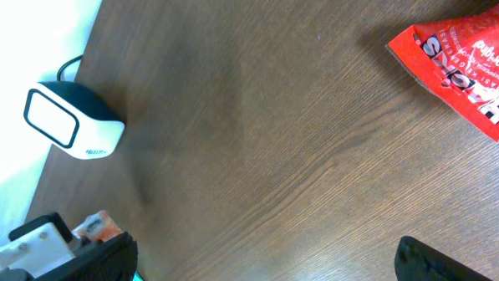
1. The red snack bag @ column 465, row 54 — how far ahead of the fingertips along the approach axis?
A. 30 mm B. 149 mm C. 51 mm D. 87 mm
B
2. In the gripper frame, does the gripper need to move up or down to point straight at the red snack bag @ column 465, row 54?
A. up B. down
A
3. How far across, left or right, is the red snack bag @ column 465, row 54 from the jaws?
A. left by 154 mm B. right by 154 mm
B
